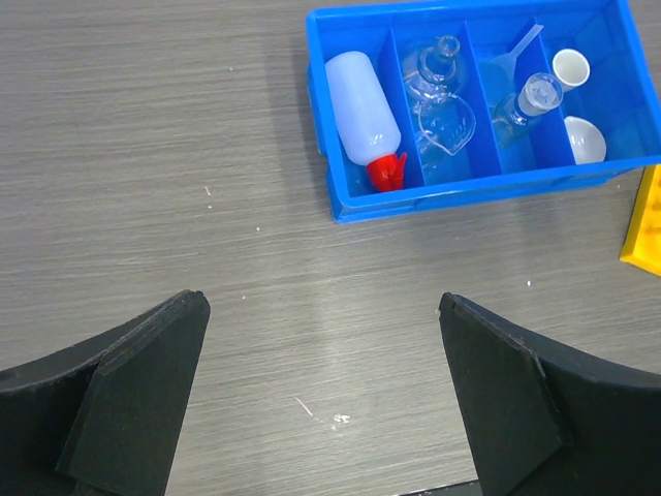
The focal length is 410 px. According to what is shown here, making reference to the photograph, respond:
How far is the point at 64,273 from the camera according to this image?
399 millimetres

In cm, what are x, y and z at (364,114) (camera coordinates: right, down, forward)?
(3.2, -13.5, 40.3)

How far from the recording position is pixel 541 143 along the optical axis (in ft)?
1.495

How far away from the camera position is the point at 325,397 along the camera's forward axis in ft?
1.340

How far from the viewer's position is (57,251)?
1.316ft

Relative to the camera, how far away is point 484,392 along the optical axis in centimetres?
10.9

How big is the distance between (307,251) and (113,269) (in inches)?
7.73

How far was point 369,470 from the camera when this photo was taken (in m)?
0.402

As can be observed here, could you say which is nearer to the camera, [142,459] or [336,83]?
[142,459]

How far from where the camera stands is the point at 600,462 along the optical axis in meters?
0.066

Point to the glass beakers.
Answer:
[440,106]

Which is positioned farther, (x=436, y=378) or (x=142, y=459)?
(x=436, y=378)

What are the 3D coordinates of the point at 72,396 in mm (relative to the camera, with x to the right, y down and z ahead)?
(-46, 26, 71)

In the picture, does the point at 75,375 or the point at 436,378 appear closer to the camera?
the point at 75,375

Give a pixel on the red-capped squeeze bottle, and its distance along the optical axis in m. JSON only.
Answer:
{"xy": [360, 115], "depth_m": 0.403}

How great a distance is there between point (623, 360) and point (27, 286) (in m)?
0.635

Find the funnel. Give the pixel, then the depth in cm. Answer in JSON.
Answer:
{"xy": [514, 57], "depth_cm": 43.5}

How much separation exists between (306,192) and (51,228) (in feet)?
0.856

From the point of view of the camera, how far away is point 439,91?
414 mm

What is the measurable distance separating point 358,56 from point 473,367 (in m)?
0.373

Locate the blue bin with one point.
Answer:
(455, 193)
